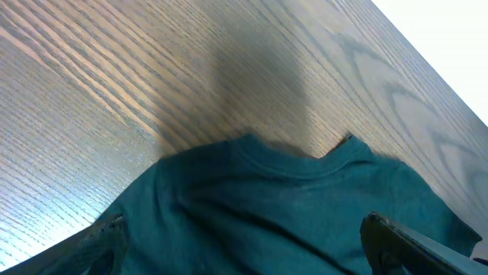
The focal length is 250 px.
Determine if the end effector, advanced 200 mm along its pointing direction, would still be short of the fabric @ 238,208. Return JSON. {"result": false}
Determine the left-right offset of the fabric @ 238,208 from the fingertips. [mm] No need to be exact. Return JSON. Count right as positive. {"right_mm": -7}
